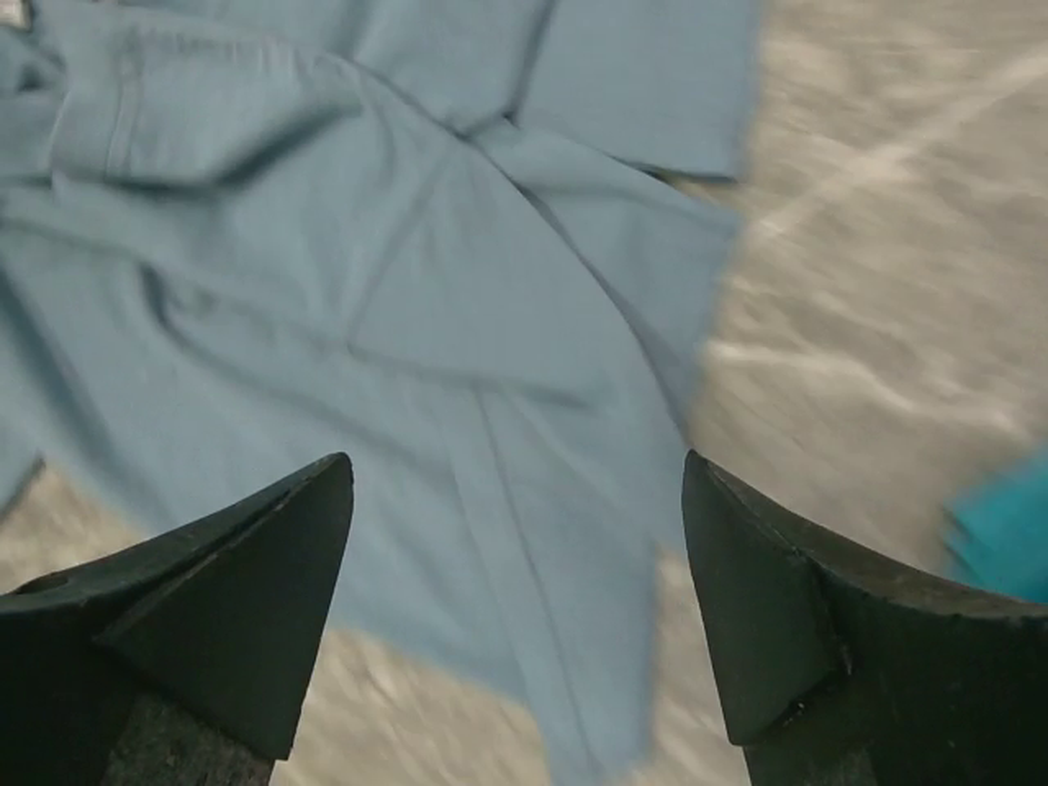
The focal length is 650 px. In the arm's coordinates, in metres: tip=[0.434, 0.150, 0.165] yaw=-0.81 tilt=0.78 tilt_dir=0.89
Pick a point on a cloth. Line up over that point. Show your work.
Cloth: pixel (318, 228)
Spot straight below the gripper: (570, 394)
Gap right in the image ≈ -0.121 m
Gap up in the image ≈ 0.078 m
Image right, in the arm's axes = (cos(yaw), sin(yaw)) = (cos(-0.81), sin(-0.81)) = (0.689, -0.724)
Image up, in the arm's axes = (-sin(yaw), cos(yaw)) = (0.724, 0.689)
Move = gap right · image right + gap up · image up = -0.121 · (0.689, -0.724) + 0.078 · (0.724, 0.689) = (-0.027, 0.141) m
New position = tip + move = (0.434, 0.150) + (-0.027, 0.141) = (0.407, 0.291) m
Length of the move = √((-0.027)² + 0.141²) = 0.144 m
Lined up before the move (within 0.02 m)? 0.144 ≥ 0.02, so no
